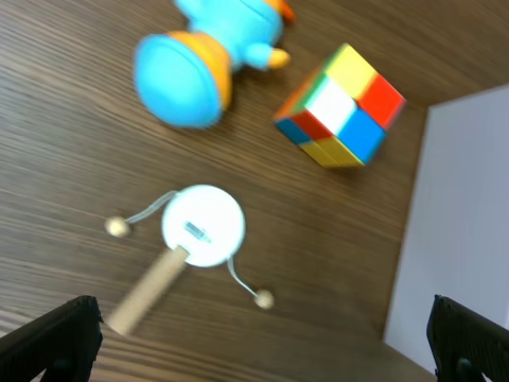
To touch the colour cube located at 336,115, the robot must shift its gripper 2 inches to the right, 1 inch up and 5 inches forward.
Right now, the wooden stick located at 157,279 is 5 inches from the gripper tips.
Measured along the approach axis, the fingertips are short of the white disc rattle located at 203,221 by 4 inches.
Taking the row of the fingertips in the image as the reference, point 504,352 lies below it.
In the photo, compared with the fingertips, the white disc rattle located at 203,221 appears higher.
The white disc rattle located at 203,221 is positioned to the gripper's left.
